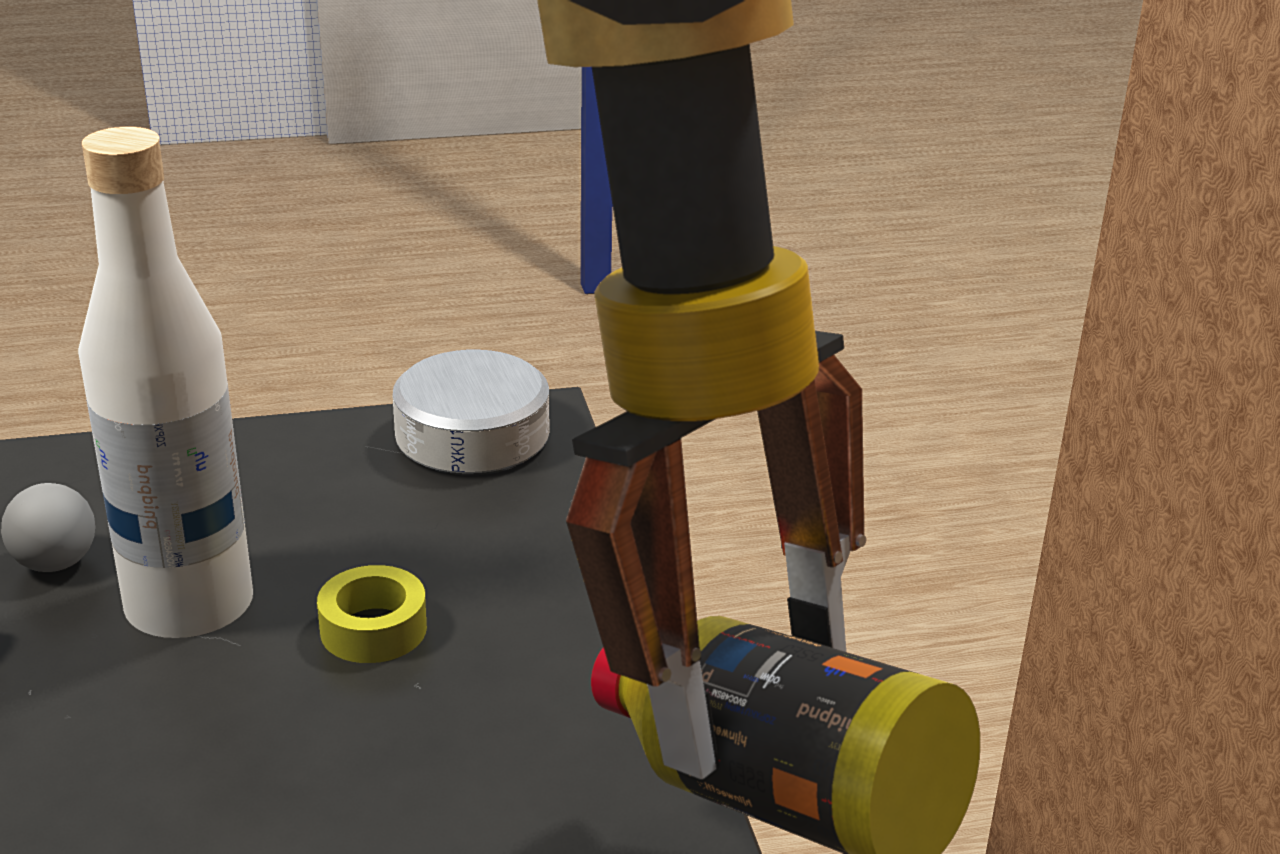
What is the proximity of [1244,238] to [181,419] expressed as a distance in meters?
0.54

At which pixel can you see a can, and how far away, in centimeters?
(471, 412), 86.7 centimeters

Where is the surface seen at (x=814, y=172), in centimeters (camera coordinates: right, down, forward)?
(34.8, -50.7, 326.7)

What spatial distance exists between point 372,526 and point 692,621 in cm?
33.4

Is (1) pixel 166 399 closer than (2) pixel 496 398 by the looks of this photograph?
Yes

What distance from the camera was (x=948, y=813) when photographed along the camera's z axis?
1.841 feet

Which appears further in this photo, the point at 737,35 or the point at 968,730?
the point at 968,730

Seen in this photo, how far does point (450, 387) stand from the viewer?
88.9 cm

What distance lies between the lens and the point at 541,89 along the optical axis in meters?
3.37

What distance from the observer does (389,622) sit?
29.09 inches

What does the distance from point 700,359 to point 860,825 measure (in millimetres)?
160

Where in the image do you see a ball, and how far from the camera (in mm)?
(48, 527), 771 mm

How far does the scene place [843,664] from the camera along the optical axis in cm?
56.1

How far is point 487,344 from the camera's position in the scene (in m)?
2.62

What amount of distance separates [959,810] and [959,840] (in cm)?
121.0

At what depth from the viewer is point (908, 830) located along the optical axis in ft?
1.78

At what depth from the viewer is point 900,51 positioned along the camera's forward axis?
392.5cm

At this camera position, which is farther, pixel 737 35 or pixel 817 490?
pixel 817 490

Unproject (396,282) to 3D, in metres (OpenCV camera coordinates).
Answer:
(-0.416, -0.247, 2.803)
